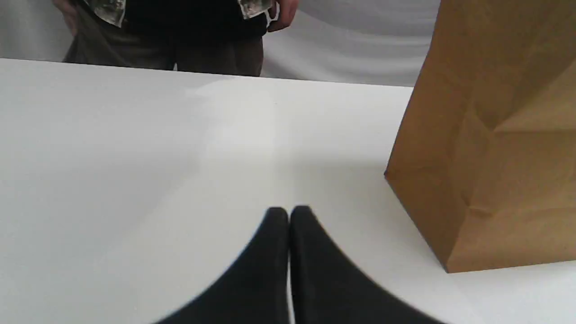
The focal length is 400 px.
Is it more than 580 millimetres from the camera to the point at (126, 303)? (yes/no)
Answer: No
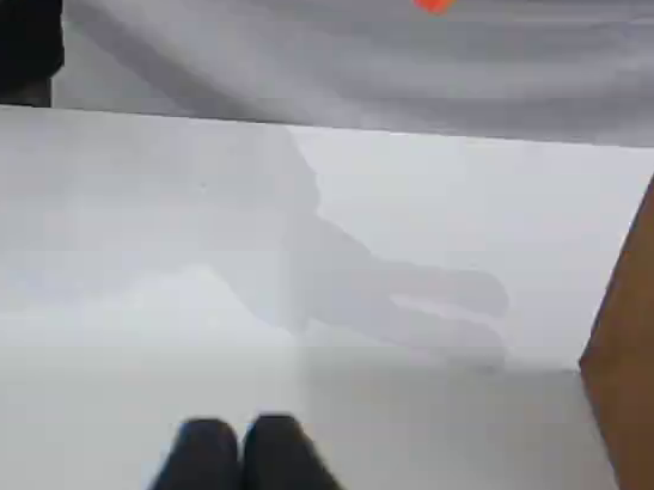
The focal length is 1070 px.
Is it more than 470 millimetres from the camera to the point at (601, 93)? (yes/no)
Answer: Yes
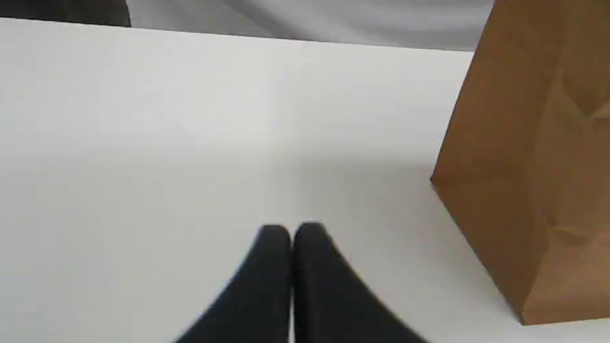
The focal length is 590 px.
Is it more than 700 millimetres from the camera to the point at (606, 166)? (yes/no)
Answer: No
